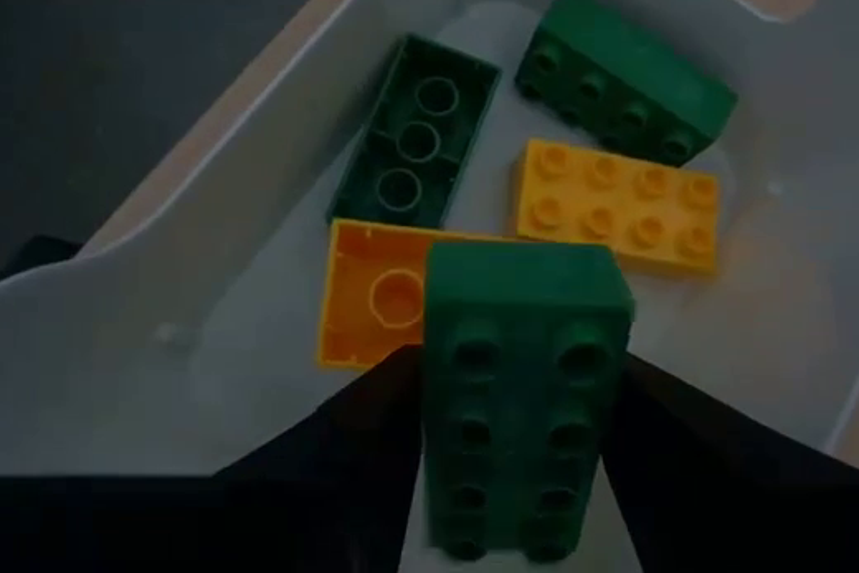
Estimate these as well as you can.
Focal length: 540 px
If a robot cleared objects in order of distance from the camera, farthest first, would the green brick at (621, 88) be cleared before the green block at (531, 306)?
yes
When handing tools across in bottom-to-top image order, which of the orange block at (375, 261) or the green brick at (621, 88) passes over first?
the orange block
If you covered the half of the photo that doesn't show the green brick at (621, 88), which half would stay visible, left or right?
right
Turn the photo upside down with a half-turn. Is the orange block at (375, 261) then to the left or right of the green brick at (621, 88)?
right
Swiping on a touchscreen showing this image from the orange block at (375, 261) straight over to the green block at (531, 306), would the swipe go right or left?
right
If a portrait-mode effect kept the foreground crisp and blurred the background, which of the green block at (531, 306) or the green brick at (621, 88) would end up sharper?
the green block
